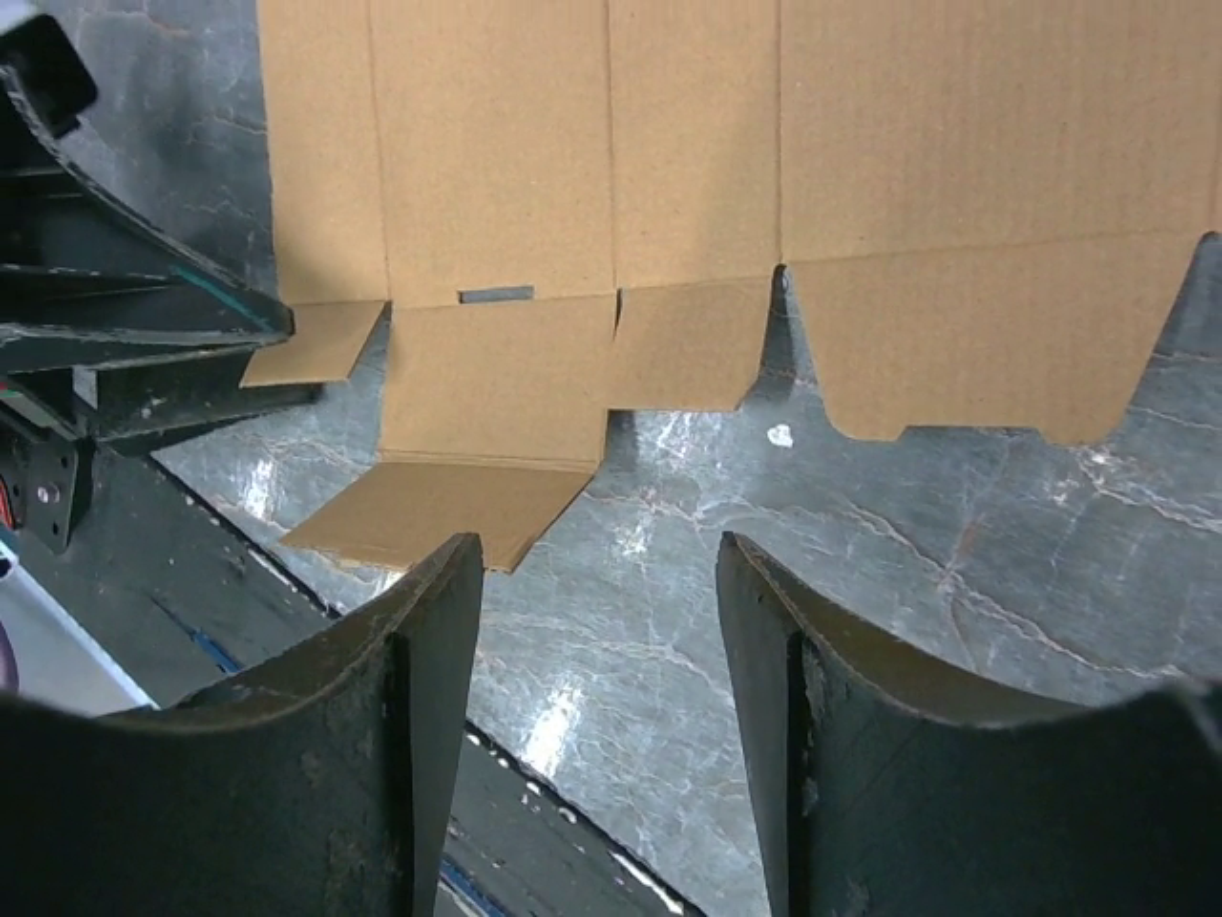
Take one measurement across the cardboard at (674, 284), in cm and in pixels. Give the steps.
True size: about 27.8 cm
Opposite edges: (281, 284), (1179, 284)
Size in pixels = 1179 - 281 = 898 px
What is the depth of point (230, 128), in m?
0.293
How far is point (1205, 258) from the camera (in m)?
0.157
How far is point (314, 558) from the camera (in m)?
0.304
